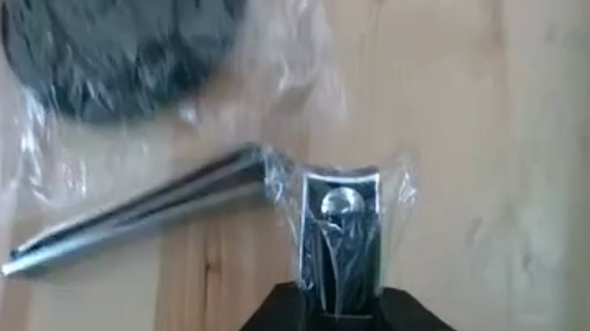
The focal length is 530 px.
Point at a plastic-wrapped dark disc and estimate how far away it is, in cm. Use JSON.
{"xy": [124, 4], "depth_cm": 15.1}
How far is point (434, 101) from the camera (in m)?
0.14
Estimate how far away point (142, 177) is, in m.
0.15
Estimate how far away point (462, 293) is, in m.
0.13
